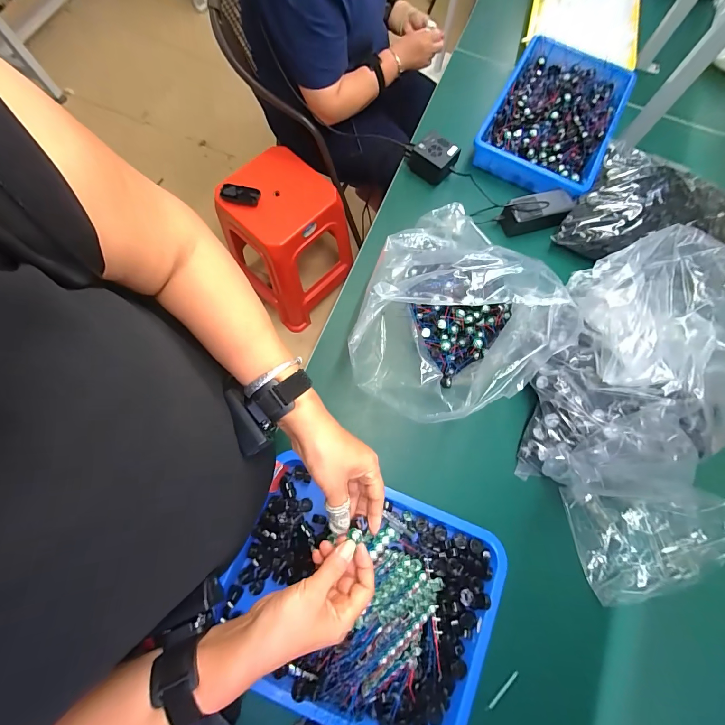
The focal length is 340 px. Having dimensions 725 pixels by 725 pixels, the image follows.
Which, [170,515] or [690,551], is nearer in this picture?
[170,515]

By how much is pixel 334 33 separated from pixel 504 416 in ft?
3.011

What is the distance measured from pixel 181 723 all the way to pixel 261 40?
4.130 feet

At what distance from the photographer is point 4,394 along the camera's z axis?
14.4 cm

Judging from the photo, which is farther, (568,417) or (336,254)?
(336,254)

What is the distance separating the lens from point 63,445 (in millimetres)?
165

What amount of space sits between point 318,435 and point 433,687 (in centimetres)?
41.4

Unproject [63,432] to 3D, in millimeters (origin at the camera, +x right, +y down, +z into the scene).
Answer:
(-146, 34, 165)

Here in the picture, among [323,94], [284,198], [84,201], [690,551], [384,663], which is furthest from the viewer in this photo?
[284,198]

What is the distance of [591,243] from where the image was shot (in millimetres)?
631

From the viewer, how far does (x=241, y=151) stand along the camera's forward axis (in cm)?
174.8

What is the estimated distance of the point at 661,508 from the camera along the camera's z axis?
52.1 centimetres

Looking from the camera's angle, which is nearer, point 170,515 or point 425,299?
point 170,515

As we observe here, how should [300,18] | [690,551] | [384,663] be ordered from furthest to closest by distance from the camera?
[300,18] → [690,551] → [384,663]

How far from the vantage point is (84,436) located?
0.174 metres

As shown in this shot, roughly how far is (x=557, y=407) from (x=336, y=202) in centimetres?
85.6

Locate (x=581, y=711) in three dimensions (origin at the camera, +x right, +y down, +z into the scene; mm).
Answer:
(313, 499, 482)

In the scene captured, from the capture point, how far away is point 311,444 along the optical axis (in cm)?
32.4

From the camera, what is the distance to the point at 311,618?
302mm

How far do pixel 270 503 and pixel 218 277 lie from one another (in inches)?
14.13

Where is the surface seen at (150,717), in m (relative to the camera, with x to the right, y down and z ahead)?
(-0.164, 0.273, 0.260)

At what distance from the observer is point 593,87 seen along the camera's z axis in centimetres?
74.6

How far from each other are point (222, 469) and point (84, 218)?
0.211 meters
